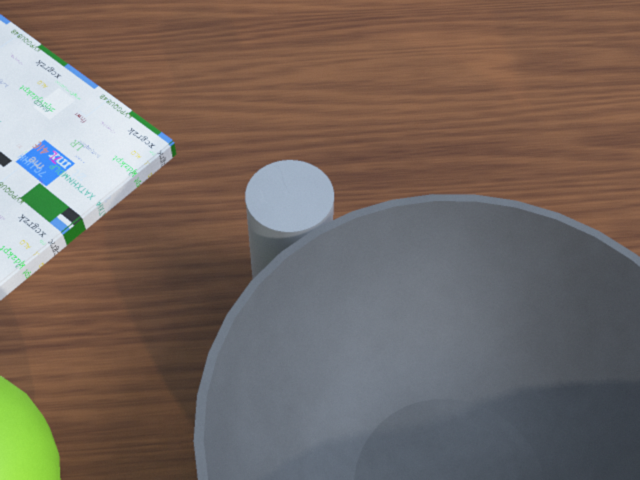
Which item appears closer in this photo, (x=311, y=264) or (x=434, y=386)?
(x=311, y=264)

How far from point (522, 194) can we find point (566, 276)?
8.1cm

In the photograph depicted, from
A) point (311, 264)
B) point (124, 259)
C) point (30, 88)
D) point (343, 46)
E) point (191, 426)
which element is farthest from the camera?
point (343, 46)

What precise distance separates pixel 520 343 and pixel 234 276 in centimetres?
11.9

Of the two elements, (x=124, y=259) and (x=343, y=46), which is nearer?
(x=124, y=259)

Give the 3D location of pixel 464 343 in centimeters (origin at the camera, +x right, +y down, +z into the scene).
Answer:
(5.5, 4.0, 38.1)

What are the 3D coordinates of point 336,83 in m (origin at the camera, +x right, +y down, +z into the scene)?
(0.008, -0.074, 0.470)

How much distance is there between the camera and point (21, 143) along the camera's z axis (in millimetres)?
436

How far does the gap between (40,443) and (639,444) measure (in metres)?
0.203

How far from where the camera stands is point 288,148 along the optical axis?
0.448 meters

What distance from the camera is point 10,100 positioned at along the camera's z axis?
0.450m

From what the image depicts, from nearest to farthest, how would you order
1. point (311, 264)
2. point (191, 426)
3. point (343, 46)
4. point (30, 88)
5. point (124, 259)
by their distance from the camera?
1. point (311, 264)
2. point (191, 426)
3. point (124, 259)
4. point (30, 88)
5. point (343, 46)

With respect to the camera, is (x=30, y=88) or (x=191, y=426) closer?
(x=191, y=426)

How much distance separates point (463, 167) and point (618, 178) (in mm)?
68

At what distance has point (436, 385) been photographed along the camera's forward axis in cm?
37.9

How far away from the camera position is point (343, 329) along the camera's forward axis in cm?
37.1

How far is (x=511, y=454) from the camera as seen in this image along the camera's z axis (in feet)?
1.199

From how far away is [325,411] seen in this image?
1.203 feet

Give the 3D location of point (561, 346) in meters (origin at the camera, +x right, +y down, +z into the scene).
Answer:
(0.090, 0.039, 0.370)

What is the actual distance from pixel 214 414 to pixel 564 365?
13.5 cm

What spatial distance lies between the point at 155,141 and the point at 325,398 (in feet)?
0.473

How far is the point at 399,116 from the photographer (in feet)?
1.507

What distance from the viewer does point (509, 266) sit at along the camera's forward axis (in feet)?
1.210
